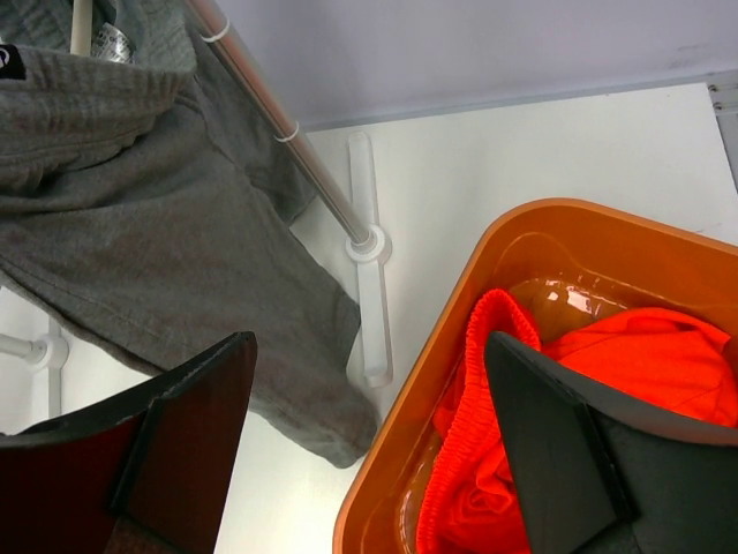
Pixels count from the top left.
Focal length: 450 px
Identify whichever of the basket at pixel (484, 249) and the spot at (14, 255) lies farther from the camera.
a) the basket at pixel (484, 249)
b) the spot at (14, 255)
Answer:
a
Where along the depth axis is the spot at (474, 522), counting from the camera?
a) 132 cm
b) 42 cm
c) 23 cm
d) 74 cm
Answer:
b
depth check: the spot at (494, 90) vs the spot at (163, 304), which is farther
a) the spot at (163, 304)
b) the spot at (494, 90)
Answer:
b
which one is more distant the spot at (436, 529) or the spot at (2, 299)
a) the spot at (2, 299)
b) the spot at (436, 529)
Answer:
a
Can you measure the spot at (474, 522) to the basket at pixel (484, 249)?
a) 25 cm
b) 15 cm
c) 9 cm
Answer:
a
